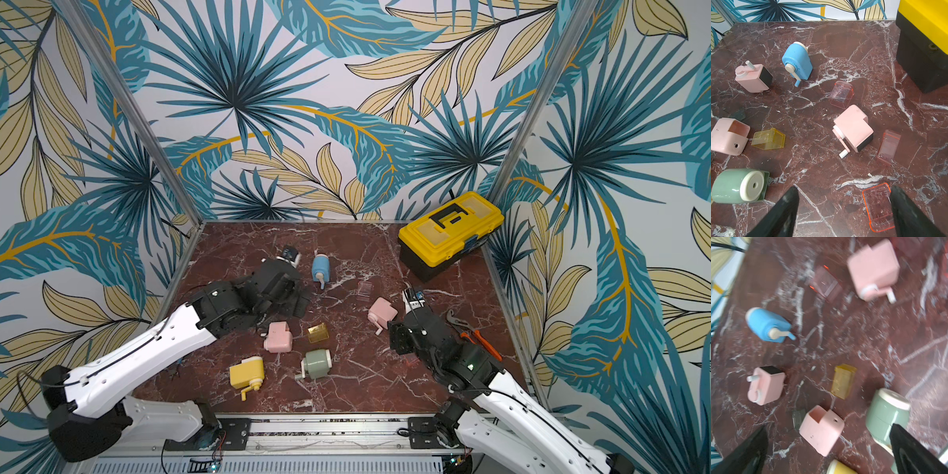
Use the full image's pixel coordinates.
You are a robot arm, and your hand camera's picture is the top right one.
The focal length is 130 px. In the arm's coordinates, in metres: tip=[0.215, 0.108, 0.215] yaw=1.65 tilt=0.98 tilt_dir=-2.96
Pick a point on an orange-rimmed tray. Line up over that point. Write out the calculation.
Orange-rimmed tray: pixel (878, 207)
Spot straight below the gripper: (858, 195)
Error right in the picture ≈ 0.040 m
Error up in the picture ≈ -0.018 m
Picture right, in the arm's axes = (cos(yaw), sin(yaw)) = (cos(1.65), sin(1.65)) = (-0.079, 0.997)
Picture up, in the arm's axes = (-sin(yaw), cos(yaw)) = (-0.997, -0.079)
Move = error right × picture right + error up × picture up = 0.040 × (-0.079, 0.997) + (-0.018) × (-0.997, -0.079) = (0.015, 0.041) m
Goal = tip + move = (0.215, 0.108) + (0.015, 0.041) = (0.230, 0.149) m
Length of the move = √(0.015² + 0.041²) = 0.044 m
Lined up to begin with (within 0.02 m)? 0.044 ≥ 0.02, so no
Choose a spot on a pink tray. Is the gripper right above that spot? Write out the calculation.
Pink tray: pixel (889, 147)
Spot straight below the gripper: (858, 195)
Error right in the picture ≈ 0.065 m
Error up in the picture ≈ 0.076 m
Picture right, in the arm's axes = (cos(yaw), sin(yaw)) = (cos(1.65), sin(1.65)) = (-0.079, 0.997)
Picture up, in the arm's axes = (-sin(yaw), cos(yaw)) = (-0.997, -0.079)
Move = error right × picture right + error up × picture up = 0.065 × (-0.079, 0.997) + 0.076 × (-0.997, -0.079) = (-0.081, 0.059) m
Goal = tip + move = (0.215, 0.108) + (-0.081, 0.059) = (0.134, 0.167) m
Length of the move = √((-0.081)² + 0.059²) = 0.100 m
Lined up (within 0.02 m)? 0.100 ≥ 0.02, so no
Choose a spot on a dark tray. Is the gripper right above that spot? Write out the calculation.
Dark tray: pixel (922, 63)
Spot straight below the gripper: (858, 195)
Error right in the picture ≈ 0.157 m
Error up in the picture ≈ 0.242 m
Picture right, in the arm's axes = (cos(yaw), sin(yaw)) = (cos(1.65), sin(1.65)) = (-0.079, 0.997)
Picture up, in the arm's axes = (-sin(yaw), cos(yaw)) = (-0.997, -0.079)
Move = error right × picture right + error up × picture up = 0.157 × (-0.079, 0.997) + 0.242 × (-0.997, -0.079) = (-0.254, 0.137) m
Goal = tip + move = (0.215, 0.108) + (-0.254, 0.137) = (-0.039, 0.245) m
Length of the move = √((-0.254)² + 0.137²) = 0.289 m
Lined up (within 0.02 m)? 0.289 ≥ 0.02, so no
